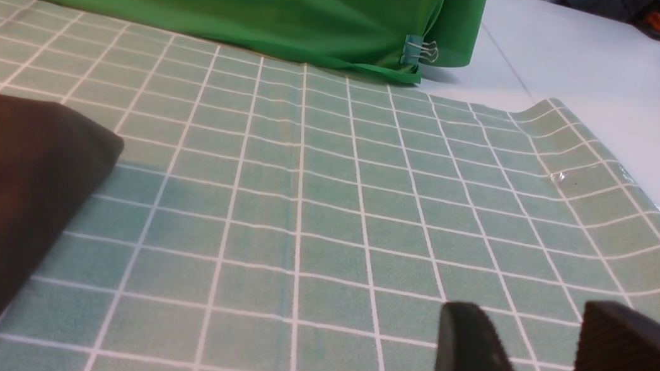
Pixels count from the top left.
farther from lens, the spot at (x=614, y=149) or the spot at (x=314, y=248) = The spot at (x=614, y=149)
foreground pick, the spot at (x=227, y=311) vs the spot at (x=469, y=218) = The spot at (x=227, y=311)
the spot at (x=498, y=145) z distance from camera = 58.5 cm
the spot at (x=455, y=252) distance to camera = 41.6 cm
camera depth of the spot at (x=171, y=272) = 33.3 cm
